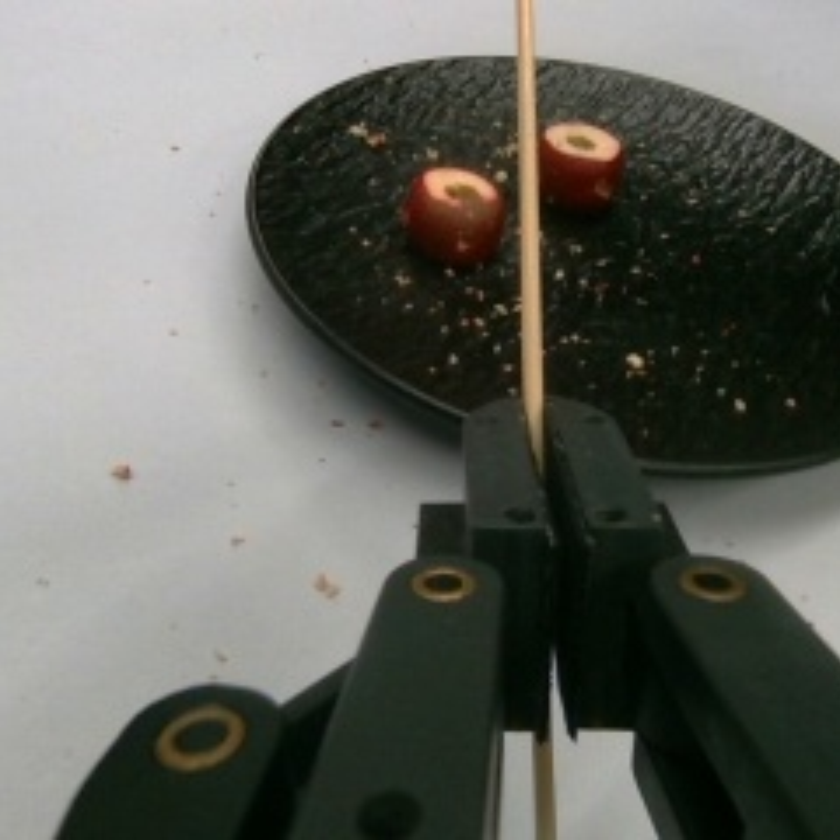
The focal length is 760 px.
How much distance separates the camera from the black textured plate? 22.8 cm
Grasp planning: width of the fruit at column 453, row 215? 2.8 cm
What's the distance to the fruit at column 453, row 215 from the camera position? 21.2 cm
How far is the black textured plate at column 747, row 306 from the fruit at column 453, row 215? 9.3 cm
